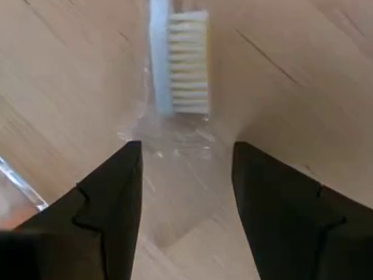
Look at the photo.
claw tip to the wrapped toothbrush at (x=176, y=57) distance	32 mm
